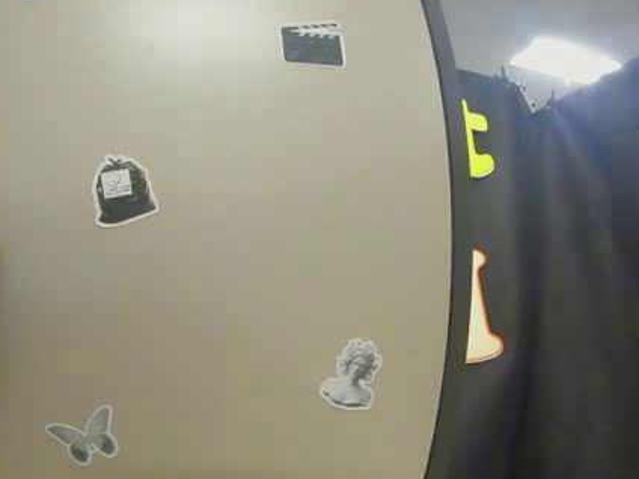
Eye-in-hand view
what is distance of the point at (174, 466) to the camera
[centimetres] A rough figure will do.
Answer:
28 centimetres
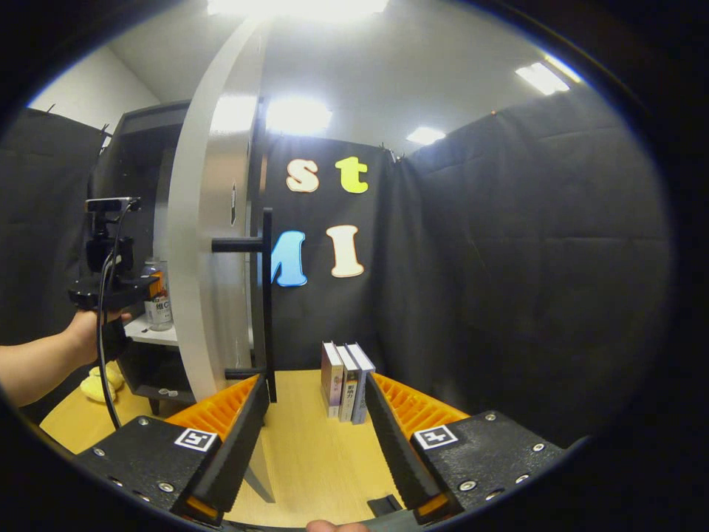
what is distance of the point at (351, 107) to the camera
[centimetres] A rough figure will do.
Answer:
128 centimetres
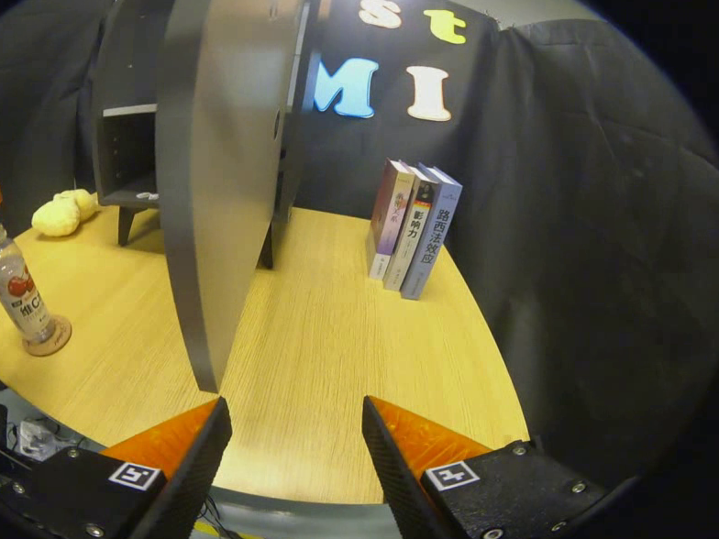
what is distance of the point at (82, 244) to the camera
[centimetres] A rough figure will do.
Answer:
40 centimetres
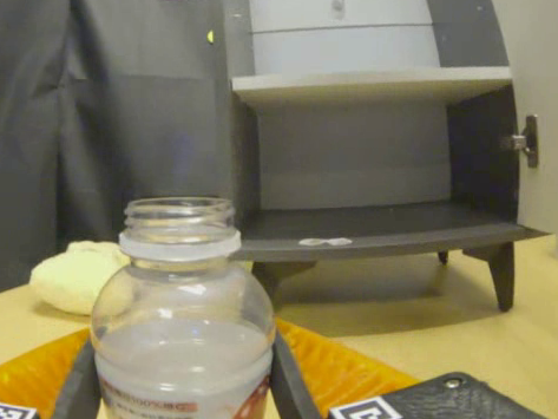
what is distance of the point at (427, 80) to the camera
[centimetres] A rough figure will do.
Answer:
41 centimetres
